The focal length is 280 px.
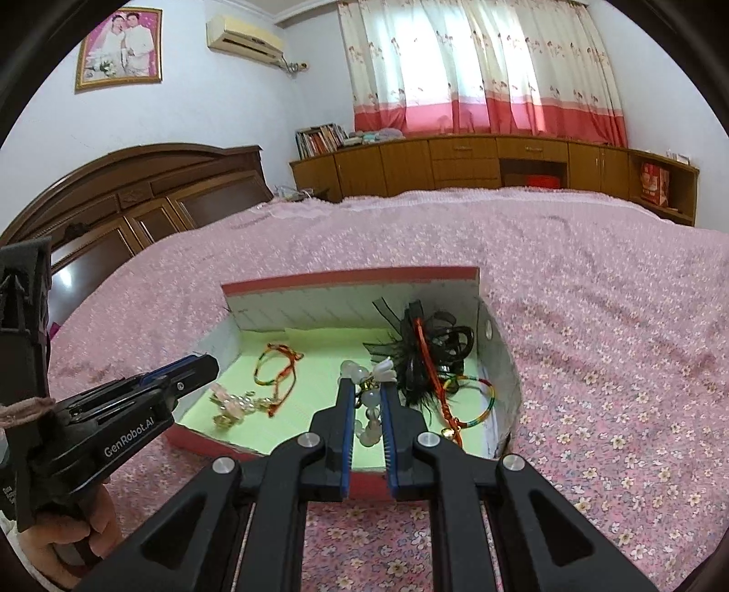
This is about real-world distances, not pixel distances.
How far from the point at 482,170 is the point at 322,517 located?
2151mm

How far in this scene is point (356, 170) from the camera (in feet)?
6.36

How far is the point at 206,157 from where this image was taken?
1.17m

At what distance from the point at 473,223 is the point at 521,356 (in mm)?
291

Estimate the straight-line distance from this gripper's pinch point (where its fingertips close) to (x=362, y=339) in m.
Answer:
0.14

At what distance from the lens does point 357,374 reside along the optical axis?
0.13 m

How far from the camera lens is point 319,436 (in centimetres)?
8.0

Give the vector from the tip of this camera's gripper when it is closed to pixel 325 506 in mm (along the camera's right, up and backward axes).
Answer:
(-27, -83, -17)

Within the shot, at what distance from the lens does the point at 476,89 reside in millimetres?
1574

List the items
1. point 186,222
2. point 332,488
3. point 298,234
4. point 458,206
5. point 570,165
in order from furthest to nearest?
point 570,165, point 186,222, point 458,206, point 298,234, point 332,488

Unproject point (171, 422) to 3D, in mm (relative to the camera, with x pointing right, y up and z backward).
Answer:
(-95, -52, -106)

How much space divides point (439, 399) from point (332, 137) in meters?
2.45

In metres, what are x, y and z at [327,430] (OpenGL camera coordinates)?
(-0.012, -0.037, -0.087)

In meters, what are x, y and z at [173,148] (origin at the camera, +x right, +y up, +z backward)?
(-0.934, 0.819, -0.933)

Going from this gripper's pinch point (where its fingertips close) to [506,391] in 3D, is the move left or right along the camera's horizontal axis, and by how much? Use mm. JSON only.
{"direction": "right", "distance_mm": 91}

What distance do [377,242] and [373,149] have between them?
178.1 centimetres

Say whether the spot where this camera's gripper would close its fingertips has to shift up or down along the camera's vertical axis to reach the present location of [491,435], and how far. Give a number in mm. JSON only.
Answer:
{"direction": "down", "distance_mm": 44}

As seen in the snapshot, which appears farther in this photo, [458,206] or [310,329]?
[458,206]

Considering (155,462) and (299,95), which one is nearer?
(155,462)

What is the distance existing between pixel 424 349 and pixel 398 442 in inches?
4.97

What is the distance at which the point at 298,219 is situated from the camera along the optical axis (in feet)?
3.14

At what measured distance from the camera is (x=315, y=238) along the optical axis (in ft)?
1.73

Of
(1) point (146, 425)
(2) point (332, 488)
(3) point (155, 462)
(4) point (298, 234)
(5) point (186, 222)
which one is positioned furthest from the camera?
(5) point (186, 222)

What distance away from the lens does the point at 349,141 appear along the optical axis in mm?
1980

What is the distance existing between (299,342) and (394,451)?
0.23 metres

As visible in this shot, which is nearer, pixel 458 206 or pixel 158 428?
pixel 158 428

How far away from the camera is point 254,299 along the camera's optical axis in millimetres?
284
